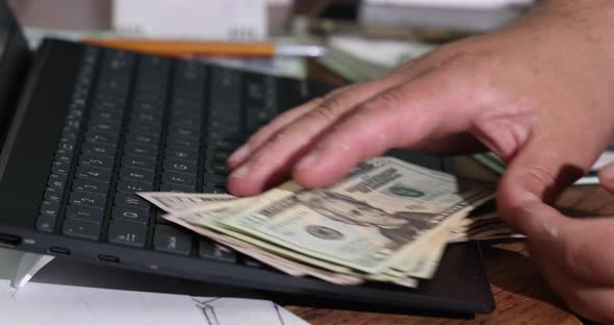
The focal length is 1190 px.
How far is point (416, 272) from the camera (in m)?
0.502
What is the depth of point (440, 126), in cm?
58.7
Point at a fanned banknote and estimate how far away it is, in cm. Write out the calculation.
Position in the image: (340, 223)
Opposite edges: (165, 217), (490, 198)
Apparent size = sqrt((490 - 165)**2 + (217 - 198)**2) = 326 px
True size ~ 14.4 cm
Distance = focal length * true size / apparent size = 1190 * 14.4 / 326 = 52.6 cm
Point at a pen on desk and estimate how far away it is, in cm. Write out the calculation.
Position in the image: (209, 47)
Opposite edges: (84, 41), (324, 51)
Apparent size = sqrt((324 - 84)**2 + (51 - 41)**2) = 240 px
True size ~ 15.6 cm
Distance = focal length * true size / apparent size = 1190 * 15.6 / 240 = 77.3 cm
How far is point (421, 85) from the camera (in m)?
0.585
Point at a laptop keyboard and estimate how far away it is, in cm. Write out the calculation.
Position in the image: (152, 145)
Opposite edges: (35, 226), (296, 80)
Apparent size = sqrt((296 - 35)**2 + (226 - 80)**2) = 299 px
True size ~ 14.7 cm
Distance = focal length * true size / apparent size = 1190 * 14.7 / 299 = 58.5 cm
